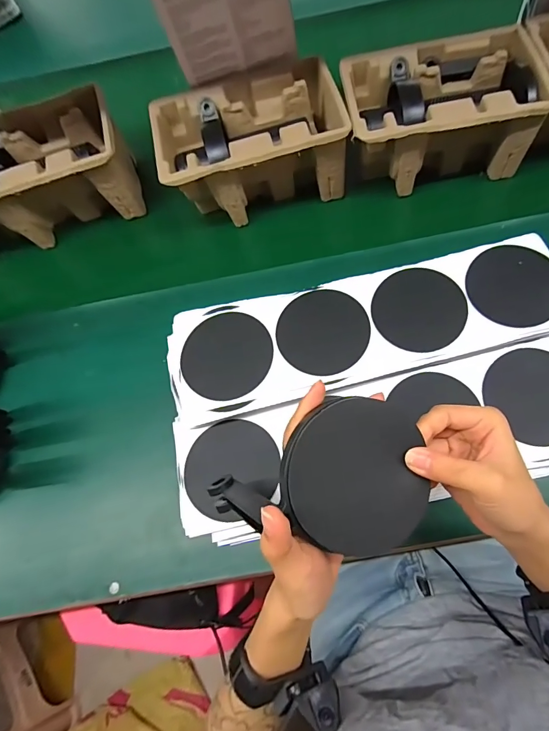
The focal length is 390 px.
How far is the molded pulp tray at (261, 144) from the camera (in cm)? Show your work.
Edges: (157, 174), (349, 120)
Physical size: about 25.9 cm
Size in pixels = sqrt((349 - 157)^2 + (174 - 120)^2) = 199 px
Depth = focal length * physical size / size in pixels = 390 * 25.9 / 199 = 50.8 cm
